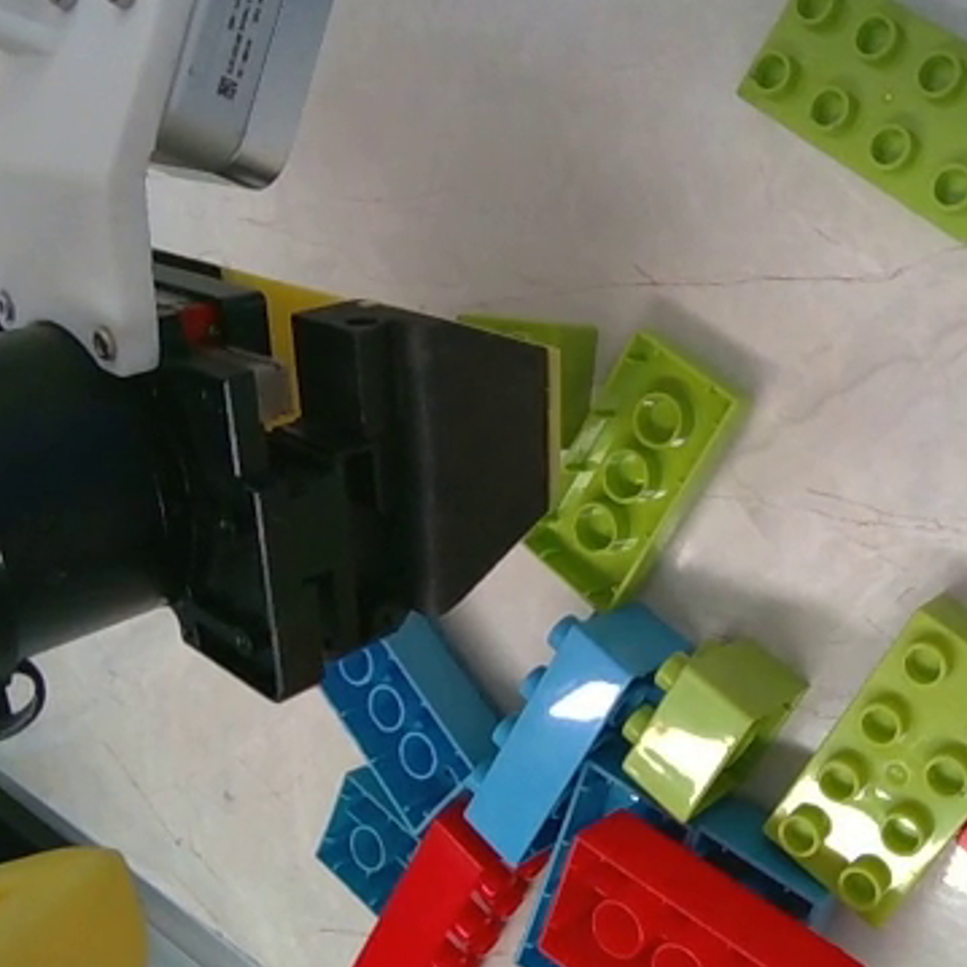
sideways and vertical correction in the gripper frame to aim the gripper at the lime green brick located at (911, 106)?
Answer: Right: 6.3 cm; up: 5.0 cm.
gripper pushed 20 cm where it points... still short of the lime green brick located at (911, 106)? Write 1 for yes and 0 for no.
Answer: 0
